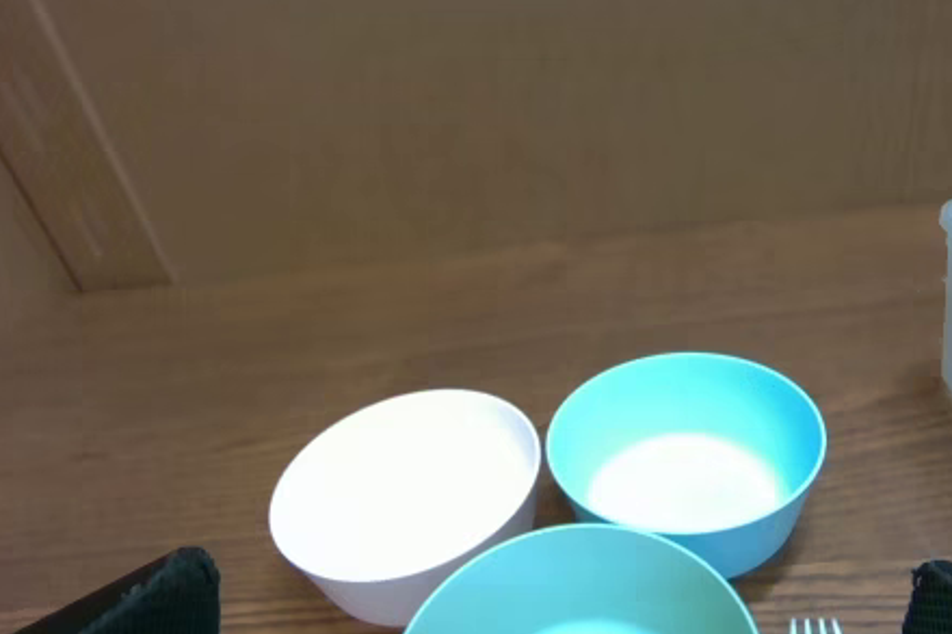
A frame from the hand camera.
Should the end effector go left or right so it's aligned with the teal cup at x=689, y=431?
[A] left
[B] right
[B]
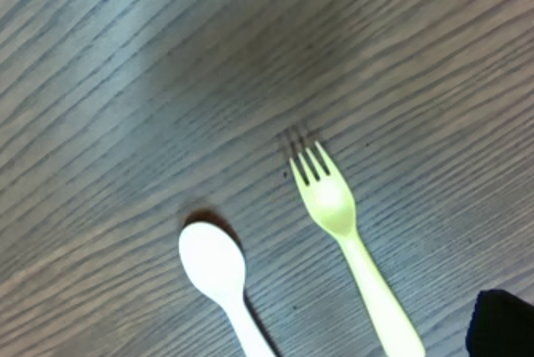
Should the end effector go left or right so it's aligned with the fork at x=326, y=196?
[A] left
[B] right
[B]
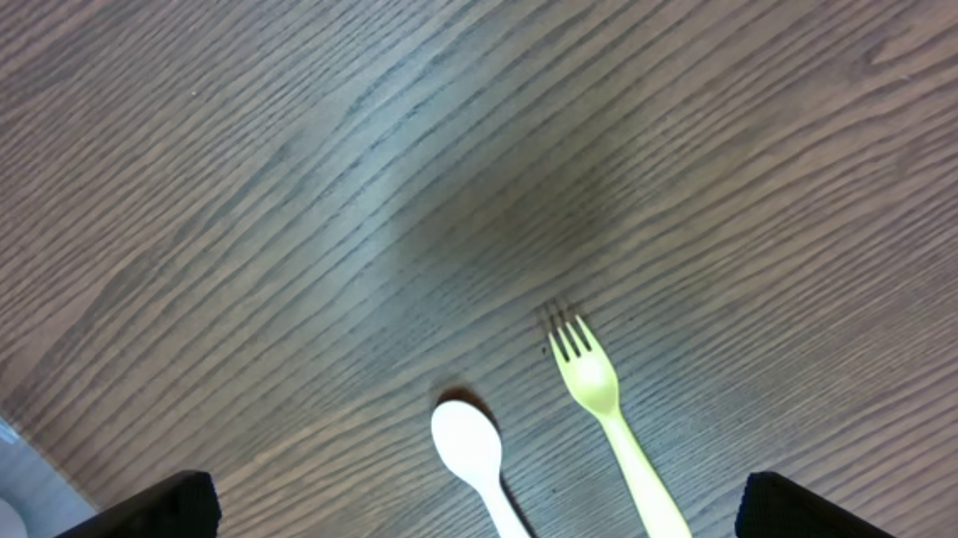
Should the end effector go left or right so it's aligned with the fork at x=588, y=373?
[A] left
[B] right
[B]
